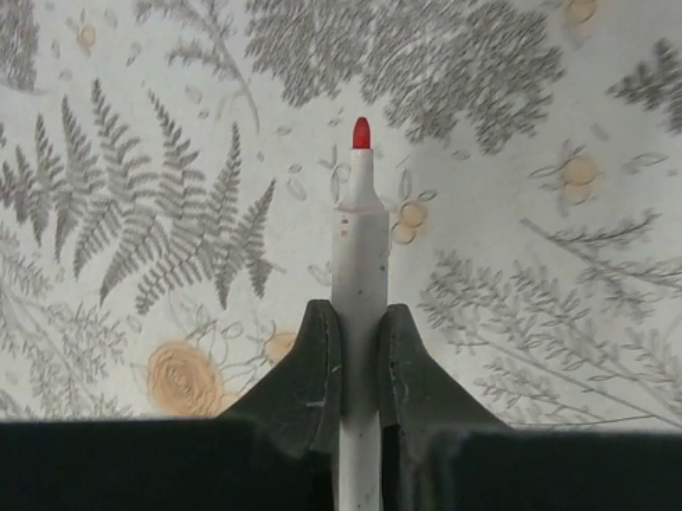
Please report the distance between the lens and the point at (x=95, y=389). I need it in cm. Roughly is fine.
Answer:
It's 30 cm away.
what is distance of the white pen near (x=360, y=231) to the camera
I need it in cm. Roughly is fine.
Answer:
Estimated at 13 cm.
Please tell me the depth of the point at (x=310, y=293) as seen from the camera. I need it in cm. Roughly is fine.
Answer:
Maybe 25 cm.
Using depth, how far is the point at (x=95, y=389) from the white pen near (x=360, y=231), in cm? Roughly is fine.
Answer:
The distance is about 22 cm.
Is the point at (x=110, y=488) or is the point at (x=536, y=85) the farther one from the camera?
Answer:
The point at (x=536, y=85), by depth.
